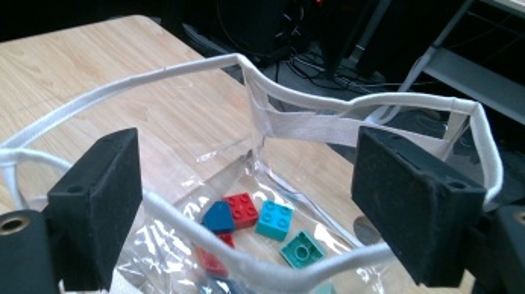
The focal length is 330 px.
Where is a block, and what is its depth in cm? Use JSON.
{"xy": [275, 218], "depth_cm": 34.0}
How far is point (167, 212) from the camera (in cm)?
14.0
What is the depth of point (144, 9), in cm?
167.6
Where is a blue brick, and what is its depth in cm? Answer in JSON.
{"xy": [219, 218], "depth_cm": 32.0}
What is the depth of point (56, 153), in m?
0.368
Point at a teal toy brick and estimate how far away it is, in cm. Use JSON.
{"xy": [301, 252], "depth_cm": 33.4}
